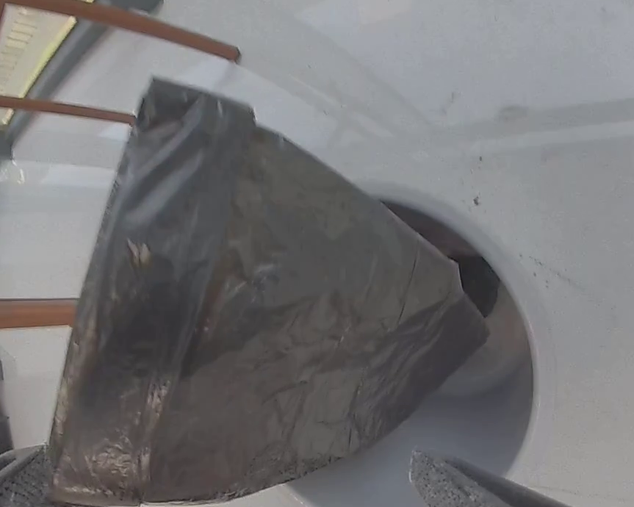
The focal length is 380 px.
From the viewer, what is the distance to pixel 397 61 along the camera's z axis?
0.456 meters

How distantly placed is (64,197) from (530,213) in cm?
126.7

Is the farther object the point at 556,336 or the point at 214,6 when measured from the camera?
the point at 214,6

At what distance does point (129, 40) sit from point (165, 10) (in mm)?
170

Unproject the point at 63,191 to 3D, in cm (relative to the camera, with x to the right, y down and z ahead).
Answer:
(-83.4, -22.0, 108.4)

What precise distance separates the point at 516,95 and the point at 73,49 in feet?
3.979

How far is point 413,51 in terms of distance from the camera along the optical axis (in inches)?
17.46

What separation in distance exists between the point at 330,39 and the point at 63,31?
1.047 metres

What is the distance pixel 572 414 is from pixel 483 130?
31.0cm

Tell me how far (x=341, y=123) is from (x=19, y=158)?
176.3cm

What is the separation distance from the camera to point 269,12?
0.564 metres

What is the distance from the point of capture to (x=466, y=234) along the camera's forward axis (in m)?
0.188

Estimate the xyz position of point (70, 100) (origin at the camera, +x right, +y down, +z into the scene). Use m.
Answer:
(-0.805, -0.534, 1.060)

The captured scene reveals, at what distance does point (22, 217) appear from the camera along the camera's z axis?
1.414 m

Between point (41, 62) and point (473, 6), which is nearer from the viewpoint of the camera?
point (473, 6)

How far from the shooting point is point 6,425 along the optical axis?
75.31 inches

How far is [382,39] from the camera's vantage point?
0.464 m

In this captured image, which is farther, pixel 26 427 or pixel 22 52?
pixel 26 427

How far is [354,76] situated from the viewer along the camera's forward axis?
49.0 centimetres

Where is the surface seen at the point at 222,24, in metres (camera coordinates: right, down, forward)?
(-0.156, -0.422, 0.627)

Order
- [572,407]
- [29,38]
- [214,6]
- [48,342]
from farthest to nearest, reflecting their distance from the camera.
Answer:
[48,342] → [29,38] → [214,6] → [572,407]

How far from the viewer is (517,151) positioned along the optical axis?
0.387 meters

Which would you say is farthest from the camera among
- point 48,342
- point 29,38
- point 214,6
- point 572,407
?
point 48,342
